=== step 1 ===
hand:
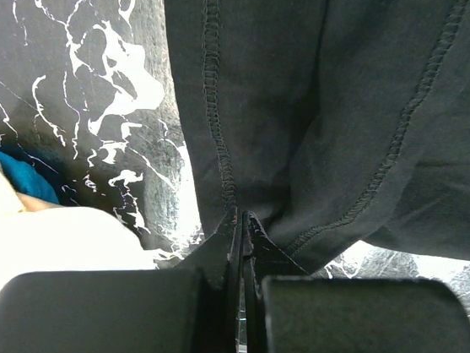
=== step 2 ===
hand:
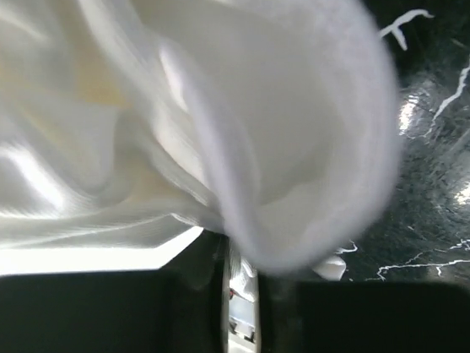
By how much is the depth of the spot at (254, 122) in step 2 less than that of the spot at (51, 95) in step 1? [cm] 5.1 cm.
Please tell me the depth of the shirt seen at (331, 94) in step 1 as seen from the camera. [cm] 13.2 cm.
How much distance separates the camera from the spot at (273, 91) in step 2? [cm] 9.5 cm.
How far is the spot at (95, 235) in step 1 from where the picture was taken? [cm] 19.3 cm.
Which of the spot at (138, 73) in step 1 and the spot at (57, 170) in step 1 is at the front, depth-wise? The spot at (138, 73) in step 1.
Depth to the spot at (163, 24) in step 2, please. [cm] 9.0 cm.
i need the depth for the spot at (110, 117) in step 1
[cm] 15.9 cm.
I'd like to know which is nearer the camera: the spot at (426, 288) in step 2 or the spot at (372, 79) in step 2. The spot at (426, 288) in step 2.
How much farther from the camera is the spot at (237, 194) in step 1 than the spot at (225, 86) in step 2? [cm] 8.8 cm.
